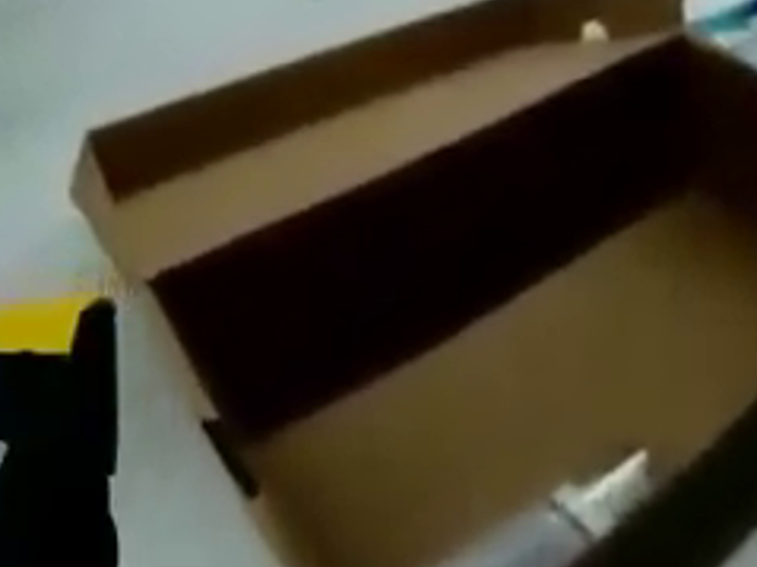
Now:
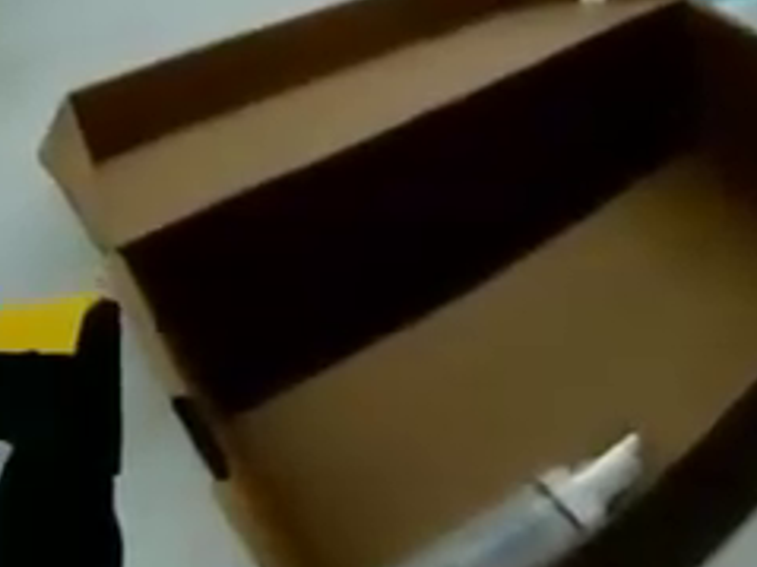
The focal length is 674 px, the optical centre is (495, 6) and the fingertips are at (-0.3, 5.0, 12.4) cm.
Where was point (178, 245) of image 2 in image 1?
[203, 278]
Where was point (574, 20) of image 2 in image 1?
[577, 57]
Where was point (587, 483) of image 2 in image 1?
[598, 498]
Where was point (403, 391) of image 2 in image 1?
[423, 414]
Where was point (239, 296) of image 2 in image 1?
[263, 326]
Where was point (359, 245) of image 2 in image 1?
[378, 275]
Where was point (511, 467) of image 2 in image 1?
[526, 483]
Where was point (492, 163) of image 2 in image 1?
[503, 195]
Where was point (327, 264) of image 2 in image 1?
[348, 294]
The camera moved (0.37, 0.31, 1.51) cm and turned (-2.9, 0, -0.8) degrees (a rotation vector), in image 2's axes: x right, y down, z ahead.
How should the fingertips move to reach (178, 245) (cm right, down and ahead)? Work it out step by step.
In image 1: (203, 278)
Lens distortion: too large to triangulate
Estimated depth ≈ 20.2 cm
Right of the camera ≈ -10.8 cm
Down from the camera ≈ 8.2 cm
From the fingertips = (right, down, depth) − fingertips = (-10.8, 8.2, 20.2) − (-0.3, 5.0, 12.4) = (-10.5, 3.2, 7.8) cm
Between the fingers? no
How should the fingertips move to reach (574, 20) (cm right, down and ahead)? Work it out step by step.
In image 1: (577, 57)
Lens distortion: small
Corrected for the turn = (577, 57) rotated by (2.9, 0, 0.8) degrees = (576, 24)
Disparity in y = 24 − 20 = 4 px, too small to triangulate
Estimated depth ≈ 35.9 cm
Right of the camera = (x − centre x) × depth / focal length = (574 − 495) × 35.9 / 674 = 4.2 cm
Down from the camera = (y − centre y) × depth / focal length = (20 − 6) × 35.9 / 674 = 0.7 cm
From the fingertips = (right, down, depth) − fingertips = (4.2, 0.7, 35.9) − (-0.3, 5.0, 12.4) = (4.5, -4.3, 23.5) cm
Between the fingers? no
